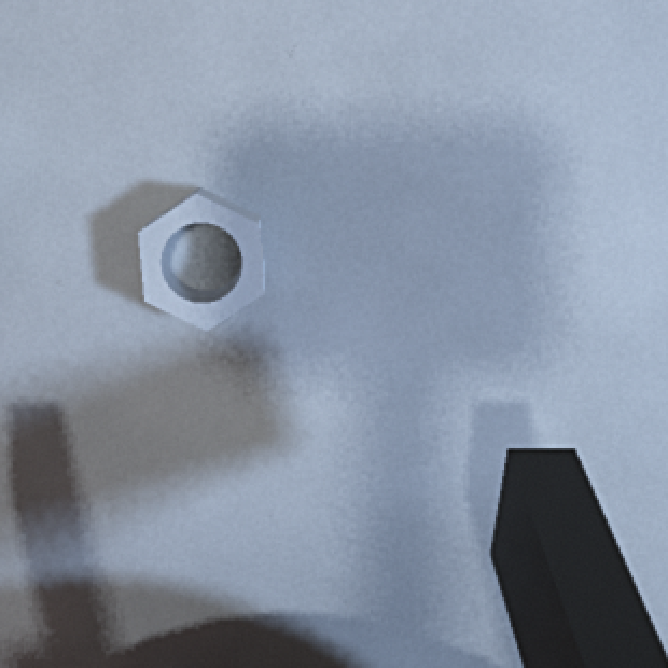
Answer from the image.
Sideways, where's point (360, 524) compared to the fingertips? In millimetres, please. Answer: Right 23 millimeters.
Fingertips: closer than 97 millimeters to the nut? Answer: Yes.
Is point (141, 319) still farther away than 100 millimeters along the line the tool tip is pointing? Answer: No.
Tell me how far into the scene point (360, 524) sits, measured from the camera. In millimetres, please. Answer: 180 millimeters.
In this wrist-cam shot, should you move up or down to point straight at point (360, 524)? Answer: Down.
